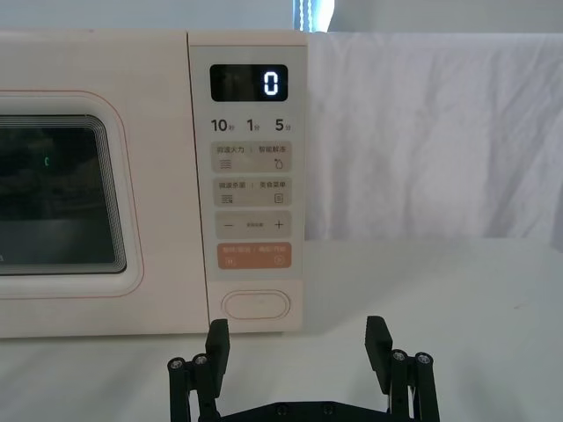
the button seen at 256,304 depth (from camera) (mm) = 292
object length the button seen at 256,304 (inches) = 2.2
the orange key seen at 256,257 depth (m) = 0.278
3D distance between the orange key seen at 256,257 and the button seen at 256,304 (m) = 0.045
